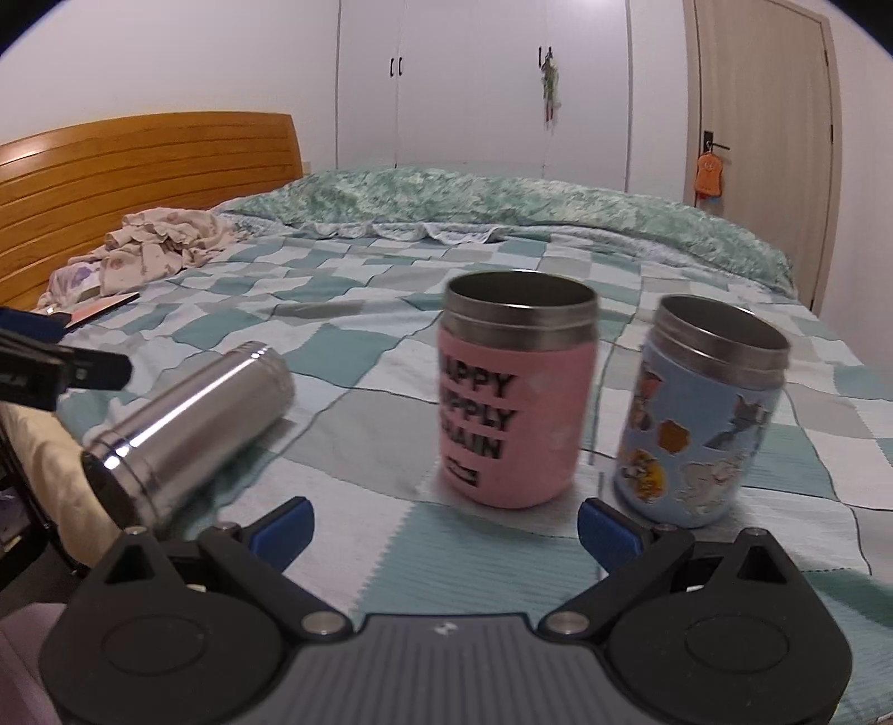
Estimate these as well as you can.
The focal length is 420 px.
Suppose the pink cup at (517, 391) slid a tiny bit left within the picture. Would its on-screen distance from the blue cartoon cup at (709, 413) grow?

yes

Which way, right or left in the camera's view, would the blue cartoon cup at (709, 413) move if kicked on the side turned toward the pink cup at (517, 391)?

right

Looking at a transparency of this image from its reverse side, is the wooden headboard at (140, 162) to the left or right?

right

